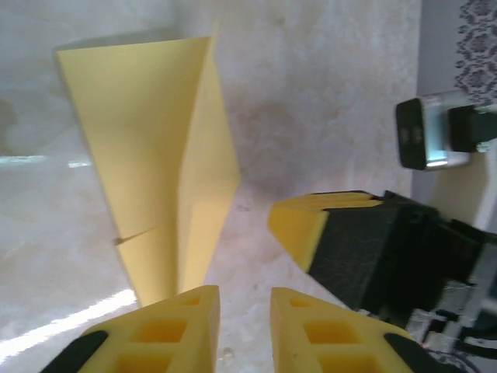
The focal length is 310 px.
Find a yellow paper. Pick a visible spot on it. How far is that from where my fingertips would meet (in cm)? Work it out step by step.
Where the fingertips would meet: at (246, 300), depth ≈ 9.4 cm
Yellow paper: at (147, 99), depth ≈ 16.9 cm
Forward = object depth − fingertip depth = 16.9 − 9.4 = 7.5 cm
Right of the fingertips ≈ -5.4 cm
Down from the fingertips ≈ -8.4 cm
Straight-line distance = √(forward² + right² + down²) = √(7.5² + (-5.4)² + (-8.4)²) = 12.5 cm
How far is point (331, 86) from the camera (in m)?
0.31
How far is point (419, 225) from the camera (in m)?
0.15
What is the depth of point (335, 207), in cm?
15.3
